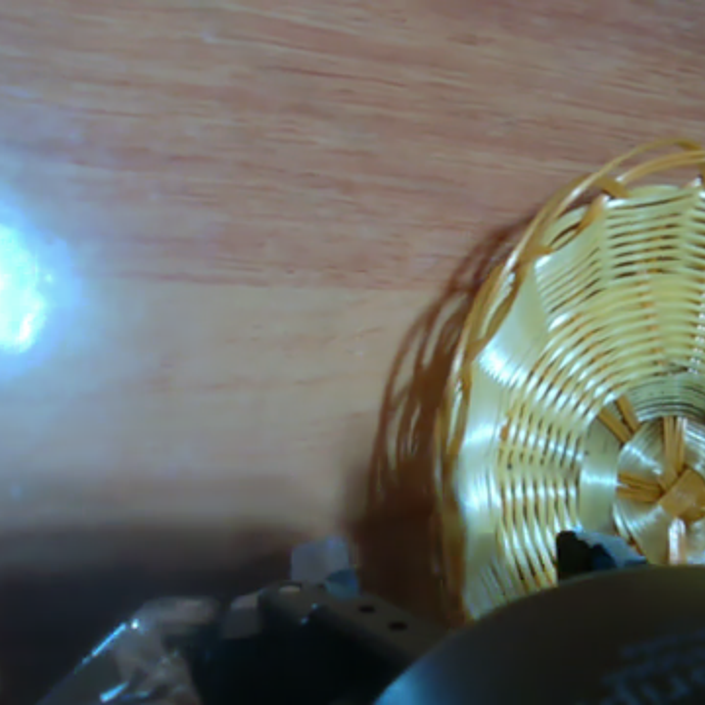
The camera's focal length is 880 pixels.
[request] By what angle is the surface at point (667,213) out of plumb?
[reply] Approximately 60°.
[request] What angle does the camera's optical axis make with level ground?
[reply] Approximately 67°.
